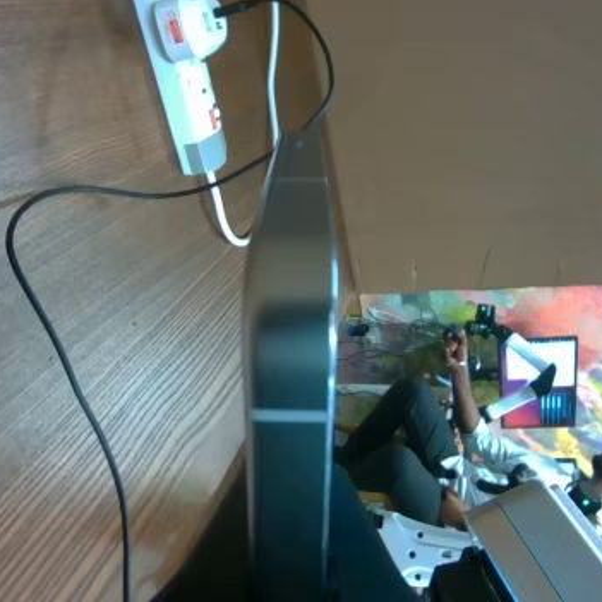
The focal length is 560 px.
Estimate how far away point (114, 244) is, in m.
0.434
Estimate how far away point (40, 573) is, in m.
0.367
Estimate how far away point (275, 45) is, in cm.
69.1
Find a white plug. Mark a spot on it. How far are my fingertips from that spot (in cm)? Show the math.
Where the fingertips would meet: pixel (288, 491), depth ≈ 9.5 cm
White plug: pixel (192, 30), depth ≈ 43.9 cm
Forward = object depth - fingertip depth = 43.9 - 9.5 = 34.4 cm
Right of the fingertips ≈ -8.0 cm
Down from the fingertips ≈ -24.4 cm
Distance = √(forward² + right² + down²) = √(34.4² + (-8.0)² + (-24.4)²) = 42.9 cm
